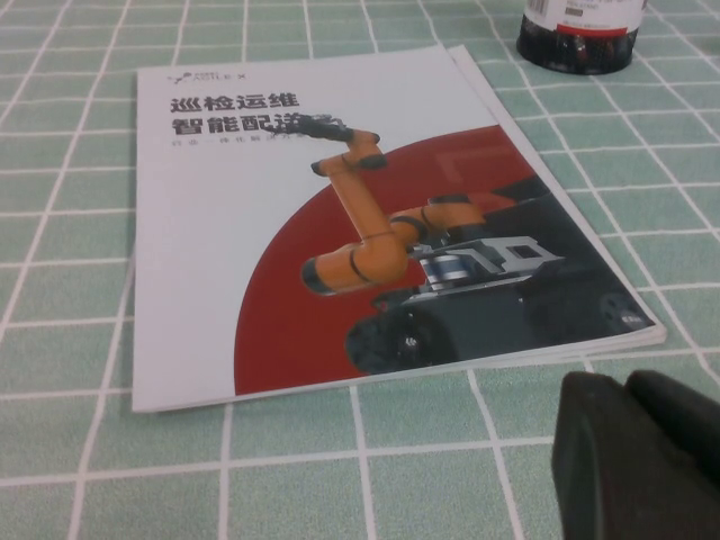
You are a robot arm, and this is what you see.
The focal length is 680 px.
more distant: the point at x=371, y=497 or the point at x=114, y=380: point at x=114, y=380
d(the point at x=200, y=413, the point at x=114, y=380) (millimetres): 37
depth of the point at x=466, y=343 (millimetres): 268
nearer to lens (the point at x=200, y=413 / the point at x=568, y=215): point at x=200, y=413
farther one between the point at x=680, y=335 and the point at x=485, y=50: point at x=485, y=50
